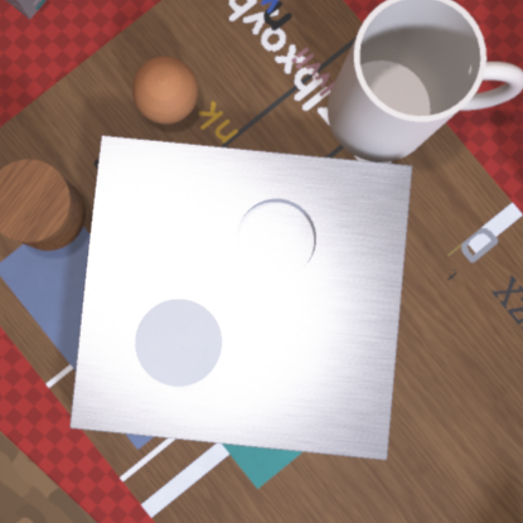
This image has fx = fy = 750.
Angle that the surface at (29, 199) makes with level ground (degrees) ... 0°
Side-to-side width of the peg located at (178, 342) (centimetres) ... 5 centimetres
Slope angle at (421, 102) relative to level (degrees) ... 1°
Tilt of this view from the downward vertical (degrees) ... 6°
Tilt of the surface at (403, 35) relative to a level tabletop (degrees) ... 90°
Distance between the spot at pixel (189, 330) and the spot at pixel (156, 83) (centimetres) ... 16 centimetres
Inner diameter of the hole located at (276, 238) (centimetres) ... 5 centimetres
